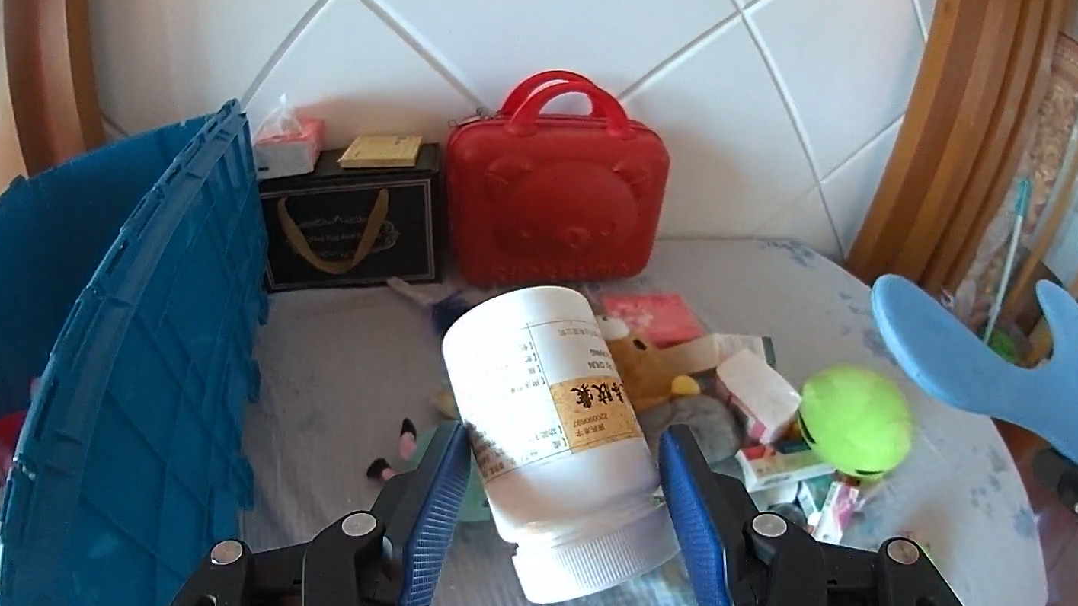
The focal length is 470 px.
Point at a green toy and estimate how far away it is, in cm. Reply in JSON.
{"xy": [856, 422], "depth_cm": 36.8}
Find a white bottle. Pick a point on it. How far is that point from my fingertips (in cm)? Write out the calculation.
Where the fingertips would meet: pixel (564, 433), depth ≈ 13.1 cm
White bottle: pixel (560, 449), depth ≈ 10.5 cm
Forward = object depth − fingertip depth = 10.5 − 13.1 = -2.6 cm
Right of the fingertips ≈ -0.1 cm
Down from the fingertips ≈ -0.3 cm
Total distance = √(forward² + right² + down²) = √((-2.6)² + (-0.1)² + (-0.3)²) = 2.6 cm
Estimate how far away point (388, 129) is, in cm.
62.5
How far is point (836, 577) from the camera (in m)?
0.061
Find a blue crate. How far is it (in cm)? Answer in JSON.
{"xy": [175, 363], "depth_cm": 22.2}
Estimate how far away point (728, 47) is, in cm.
65.0
